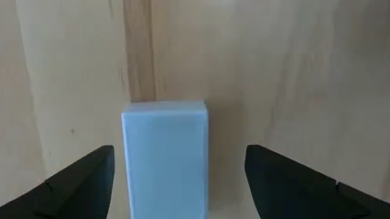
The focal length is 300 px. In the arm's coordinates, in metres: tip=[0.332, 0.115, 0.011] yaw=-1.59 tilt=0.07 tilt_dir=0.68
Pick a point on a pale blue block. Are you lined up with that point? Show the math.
Pale blue block: pixel (166, 169)
Where the gripper would land: (181, 142)
Offset right in the picture ~ -0.006 m
Offset up in the picture ~ -0.013 m
Picture right, in the arm's axes = (cos(yaw), sin(yaw)) = (cos(-1.59), sin(-1.59)) = (-0.019, -1.000)
Picture up, in the arm's axes = (-sin(yaw), cos(yaw)) = (1.000, -0.019)
Move = offset right * picture right + offset up * picture up = -0.006 * (-0.019, -1.000) + (-0.013) * (1.000, -0.019) = (-0.013, 0.006) m
New position = tip + move = (0.332, 0.115) + (-0.013, 0.006) = (0.319, 0.121) m
Length of the move = sqrt((-0.013)**2 + 0.006**2) = 0.014 m
Lined up (within 0.02 m)? 0.014 < 0.02, so yes
